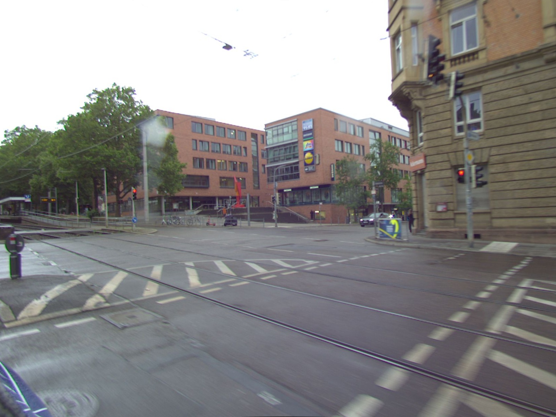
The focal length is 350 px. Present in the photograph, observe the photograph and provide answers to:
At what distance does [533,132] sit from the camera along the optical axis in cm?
1380

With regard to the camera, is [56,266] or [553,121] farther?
[553,121]

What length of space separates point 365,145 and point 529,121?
49.0m

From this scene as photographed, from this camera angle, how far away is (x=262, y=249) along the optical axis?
15359 mm

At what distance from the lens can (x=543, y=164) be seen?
13626 millimetres

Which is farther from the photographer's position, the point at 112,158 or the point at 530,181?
the point at 112,158

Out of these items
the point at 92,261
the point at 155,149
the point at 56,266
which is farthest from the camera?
the point at 155,149

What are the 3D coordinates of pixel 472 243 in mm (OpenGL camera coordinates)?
(7571, -1319, -13330)

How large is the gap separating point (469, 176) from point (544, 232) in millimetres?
3830

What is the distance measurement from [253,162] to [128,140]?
115 feet

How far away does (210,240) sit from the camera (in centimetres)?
2074

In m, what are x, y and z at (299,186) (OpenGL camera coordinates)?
(3.48, 3.48, -54.91)

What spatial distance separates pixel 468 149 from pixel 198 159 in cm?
5677

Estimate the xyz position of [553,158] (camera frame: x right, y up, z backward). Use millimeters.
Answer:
(10842, 1915, -13370)

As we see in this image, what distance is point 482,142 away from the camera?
49.5 ft

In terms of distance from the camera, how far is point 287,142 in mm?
56485

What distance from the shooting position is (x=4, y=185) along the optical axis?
67.0m

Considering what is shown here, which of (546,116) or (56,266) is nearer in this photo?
(56,266)

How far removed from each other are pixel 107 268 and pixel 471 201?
1333 cm

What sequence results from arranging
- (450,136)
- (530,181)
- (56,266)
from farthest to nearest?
1. (450,136)
2. (530,181)
3. (56,266)

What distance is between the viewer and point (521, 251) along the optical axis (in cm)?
1234

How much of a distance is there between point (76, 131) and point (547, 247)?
143 ft

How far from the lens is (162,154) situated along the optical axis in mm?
50546
